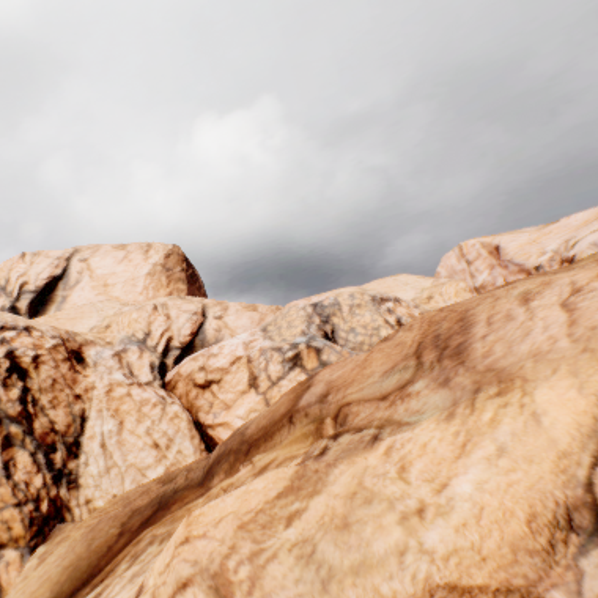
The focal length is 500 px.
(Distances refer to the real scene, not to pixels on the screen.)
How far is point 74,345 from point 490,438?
35.4 m

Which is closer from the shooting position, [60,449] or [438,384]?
[438,384]

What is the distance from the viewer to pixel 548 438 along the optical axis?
5289 millimetres

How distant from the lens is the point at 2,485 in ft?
81.4

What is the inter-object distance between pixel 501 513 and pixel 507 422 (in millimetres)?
1018

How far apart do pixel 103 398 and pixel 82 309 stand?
14796mm

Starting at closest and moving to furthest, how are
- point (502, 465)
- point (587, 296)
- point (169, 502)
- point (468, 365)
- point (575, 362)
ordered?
point (502, 465), point (575, 362), point (468, 365), point (587, 296), point (169, 502)

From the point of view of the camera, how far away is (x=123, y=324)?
40.5 meters

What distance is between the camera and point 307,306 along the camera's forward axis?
42139 millimetres

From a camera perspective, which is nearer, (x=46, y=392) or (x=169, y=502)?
(x=169, y=502)

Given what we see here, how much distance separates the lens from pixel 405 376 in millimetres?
8584

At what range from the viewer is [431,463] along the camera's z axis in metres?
5.08

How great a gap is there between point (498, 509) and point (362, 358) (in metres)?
5.04

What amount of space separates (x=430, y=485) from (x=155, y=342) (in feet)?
123

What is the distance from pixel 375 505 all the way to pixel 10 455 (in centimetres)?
2809

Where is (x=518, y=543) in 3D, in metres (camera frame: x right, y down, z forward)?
(1.87, 2.16, 4.66)

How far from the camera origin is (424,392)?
722 centimetres

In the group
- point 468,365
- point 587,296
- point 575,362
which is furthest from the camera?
point 587,296

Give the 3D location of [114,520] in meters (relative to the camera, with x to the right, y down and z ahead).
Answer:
(-3.53, 4.23, 8.98)

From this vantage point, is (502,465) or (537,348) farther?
(537,348)

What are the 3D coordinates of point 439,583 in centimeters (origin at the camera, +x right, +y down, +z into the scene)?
(119, 251, 456)

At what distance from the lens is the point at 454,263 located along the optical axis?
56.5 meters

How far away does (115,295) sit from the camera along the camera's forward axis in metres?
67.8
